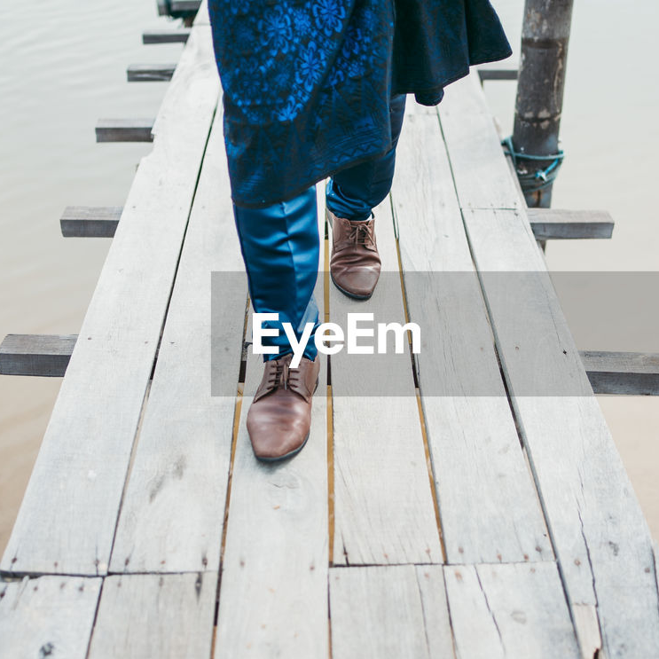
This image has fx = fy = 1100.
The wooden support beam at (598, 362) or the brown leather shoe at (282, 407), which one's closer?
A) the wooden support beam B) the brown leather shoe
B
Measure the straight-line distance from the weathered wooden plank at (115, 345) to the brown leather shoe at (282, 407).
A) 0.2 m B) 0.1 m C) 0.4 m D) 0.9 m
C
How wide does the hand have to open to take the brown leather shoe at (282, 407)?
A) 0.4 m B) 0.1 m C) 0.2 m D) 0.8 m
B
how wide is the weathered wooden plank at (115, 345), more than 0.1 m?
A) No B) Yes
B
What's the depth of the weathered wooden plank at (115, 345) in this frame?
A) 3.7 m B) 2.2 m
B
